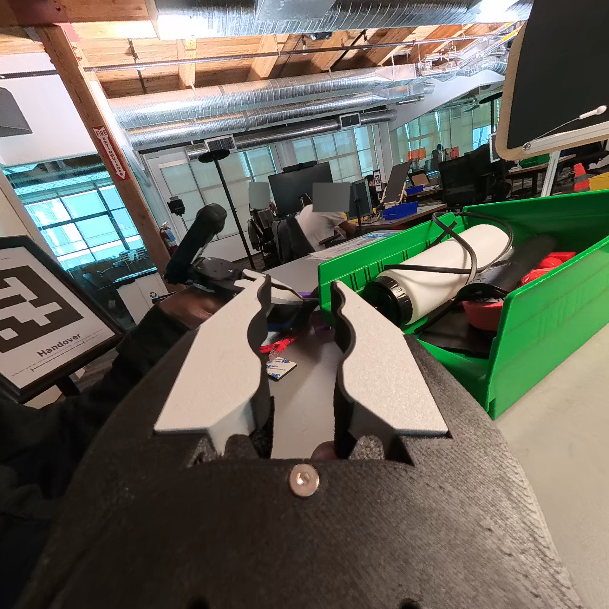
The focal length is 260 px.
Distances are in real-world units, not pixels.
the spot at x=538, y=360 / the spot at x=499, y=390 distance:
4.4 centimeters.
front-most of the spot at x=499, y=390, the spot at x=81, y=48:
The spot at x=499, y=390.
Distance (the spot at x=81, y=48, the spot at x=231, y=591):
487.8 centimeters.
